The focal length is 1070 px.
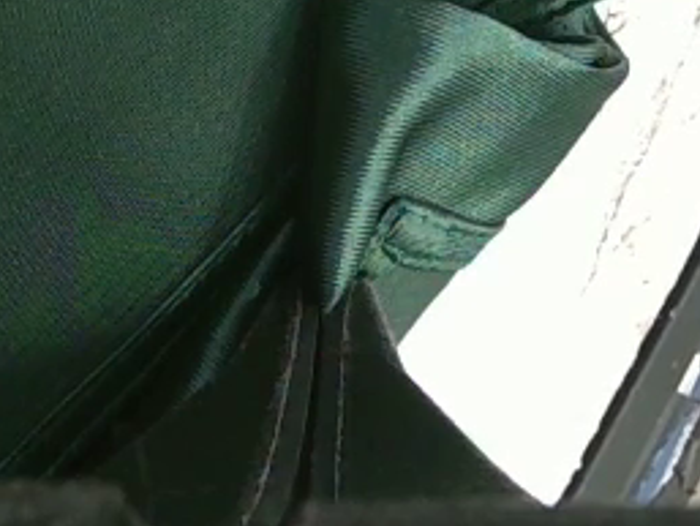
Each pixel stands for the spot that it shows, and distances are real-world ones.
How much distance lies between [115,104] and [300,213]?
0.112ft

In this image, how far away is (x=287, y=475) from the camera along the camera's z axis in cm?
8.3

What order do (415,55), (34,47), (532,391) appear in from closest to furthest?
(34,47) < (415,55) < (532,391)

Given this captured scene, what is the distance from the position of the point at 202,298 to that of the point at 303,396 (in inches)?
1.40

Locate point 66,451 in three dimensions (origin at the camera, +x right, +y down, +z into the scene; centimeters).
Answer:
(-3.2, 2.1, 12.5)

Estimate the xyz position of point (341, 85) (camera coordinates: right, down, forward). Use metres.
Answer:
(-0.001, -0.022, 0.130)

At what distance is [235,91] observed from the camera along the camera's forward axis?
12.5 cm

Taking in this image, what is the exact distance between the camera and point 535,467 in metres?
0.280

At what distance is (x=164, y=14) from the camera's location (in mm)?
112

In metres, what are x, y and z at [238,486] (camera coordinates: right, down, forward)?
(-0.008, 0.016, 0.080)

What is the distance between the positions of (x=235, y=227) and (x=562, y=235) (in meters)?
0.122

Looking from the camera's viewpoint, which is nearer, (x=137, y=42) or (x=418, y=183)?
(x=137, y=42)

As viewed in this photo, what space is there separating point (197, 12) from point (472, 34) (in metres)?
0.035

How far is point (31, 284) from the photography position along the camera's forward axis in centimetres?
11.2

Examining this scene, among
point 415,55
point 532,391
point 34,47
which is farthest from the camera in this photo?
point 532,391

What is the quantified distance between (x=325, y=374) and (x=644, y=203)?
0.602 ft

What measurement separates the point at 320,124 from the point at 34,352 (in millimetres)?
44

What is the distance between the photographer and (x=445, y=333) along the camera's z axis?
209 mm

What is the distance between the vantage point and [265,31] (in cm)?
12.5

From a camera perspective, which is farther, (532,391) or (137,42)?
(532,391)

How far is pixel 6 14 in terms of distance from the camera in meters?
0.096

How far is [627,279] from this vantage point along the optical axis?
0.929 feet
